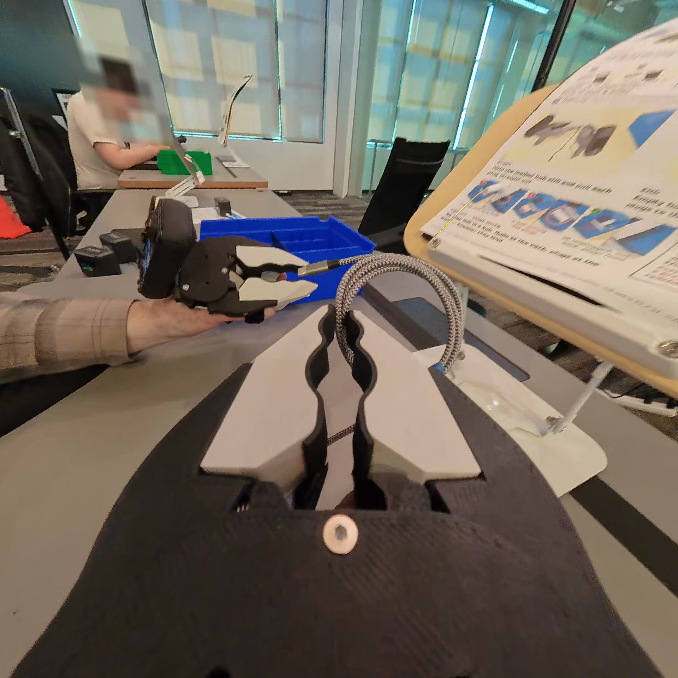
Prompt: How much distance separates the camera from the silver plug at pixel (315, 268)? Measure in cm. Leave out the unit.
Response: 34.7

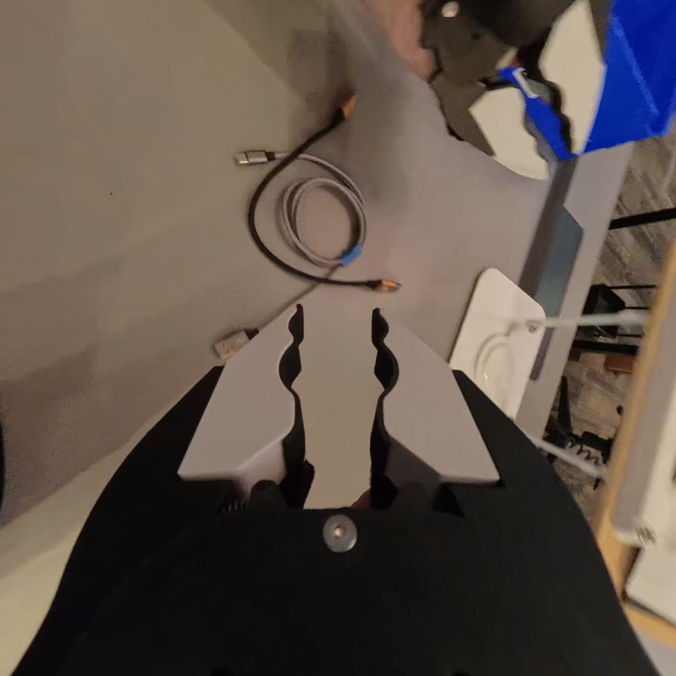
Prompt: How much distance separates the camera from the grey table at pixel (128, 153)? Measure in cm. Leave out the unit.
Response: 18.9

